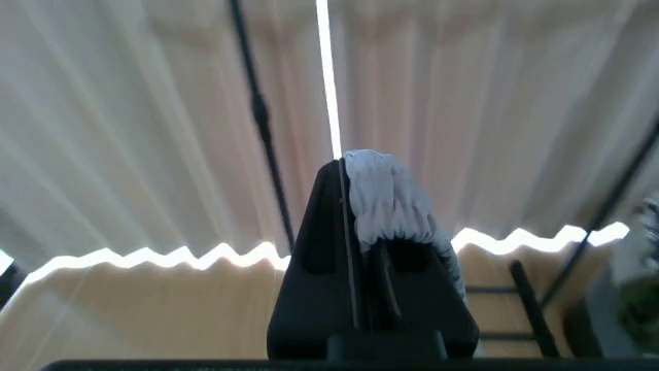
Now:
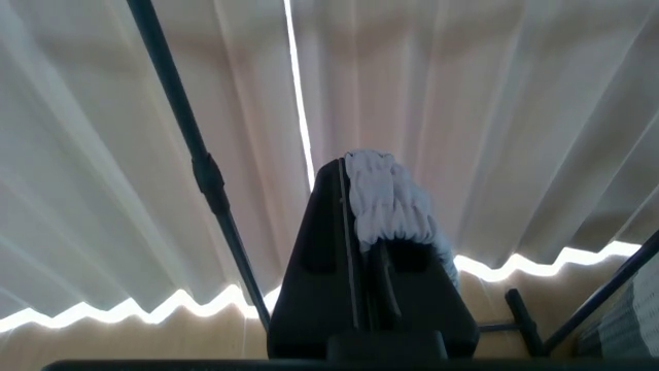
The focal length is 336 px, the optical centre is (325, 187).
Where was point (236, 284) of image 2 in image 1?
[269, 241]
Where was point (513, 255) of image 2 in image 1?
[516, 228]
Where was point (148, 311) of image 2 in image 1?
[197, 257]
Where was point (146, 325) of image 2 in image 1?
[194, 271]
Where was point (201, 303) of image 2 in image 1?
[240, 254]
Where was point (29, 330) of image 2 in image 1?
[103, 269]
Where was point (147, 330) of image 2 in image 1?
[194, 275]
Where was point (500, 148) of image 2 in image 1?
[498, 123]
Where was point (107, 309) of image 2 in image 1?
[165, 254]
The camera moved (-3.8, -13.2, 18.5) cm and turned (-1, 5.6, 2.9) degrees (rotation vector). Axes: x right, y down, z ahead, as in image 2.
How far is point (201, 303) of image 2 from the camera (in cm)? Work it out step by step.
Same point in image 1: (240, 254)
Lens distortion: small
With the camera's turn undone = (240, 254) rotated by (1, -5.6, -2.9) degrees = (208, 255)
Parallax in y = 255 - 303 = -48 px
Pixels from centre = 255 - 187 = 68 px
Depth = (focal length * move down - pixels from centre * move ahead) / parallax = (336 * (-13.2) - 68 * 18.5) / (-48) = (-4435.2 - 1258) / (-48) = -5693.2 / (-48) = 118.6 cm
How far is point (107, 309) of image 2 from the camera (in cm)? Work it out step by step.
Same point in image 1: (165, 254)
Lens distortion: small
With the camera's turn undone = (165, 254) rotated by (1, -5.6, -2.9) degrees = (127, 261)
Parallax in y = 261 - 309 = -48 px
Pixels from centre = 261 - 187 = 74 px
Depth = (focal length * move down - pixels from centre * move ahead) / parallax = (336 * (-13.2) - 74 * 18.5) / (-48) = (-4435.2 - 1369) / (-48) = -5804.2 / (-48) = 120.9 cm
